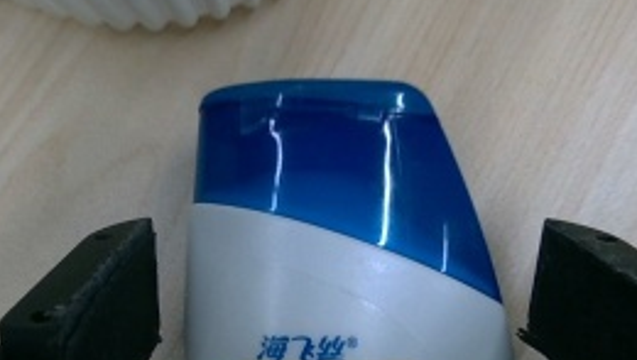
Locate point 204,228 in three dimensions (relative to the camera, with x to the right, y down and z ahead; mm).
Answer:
(-19, 8, 85)

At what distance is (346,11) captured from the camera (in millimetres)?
125

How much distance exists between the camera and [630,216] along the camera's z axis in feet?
0.377

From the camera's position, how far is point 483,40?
123mm

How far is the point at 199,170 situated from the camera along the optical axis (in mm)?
90

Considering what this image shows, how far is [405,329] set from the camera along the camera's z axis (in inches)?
3.09

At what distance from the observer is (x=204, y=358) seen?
0.081m

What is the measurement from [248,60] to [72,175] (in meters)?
0.048

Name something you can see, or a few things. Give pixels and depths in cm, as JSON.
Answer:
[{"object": "shampoo bottle", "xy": [356, 326], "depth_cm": 7.7}]

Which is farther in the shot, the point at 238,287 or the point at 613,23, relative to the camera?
the point at 613,23

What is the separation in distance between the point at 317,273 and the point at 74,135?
2.90 inches

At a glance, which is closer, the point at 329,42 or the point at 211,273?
the point at 211,273

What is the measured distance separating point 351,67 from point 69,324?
83 millimetres

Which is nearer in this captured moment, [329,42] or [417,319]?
[417,319]

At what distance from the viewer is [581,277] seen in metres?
0.081

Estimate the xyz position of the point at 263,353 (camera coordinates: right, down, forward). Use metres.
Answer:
(-0.008, 0.026, 0.076)

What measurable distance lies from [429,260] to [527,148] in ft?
0.164

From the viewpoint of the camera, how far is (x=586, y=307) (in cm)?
7.9
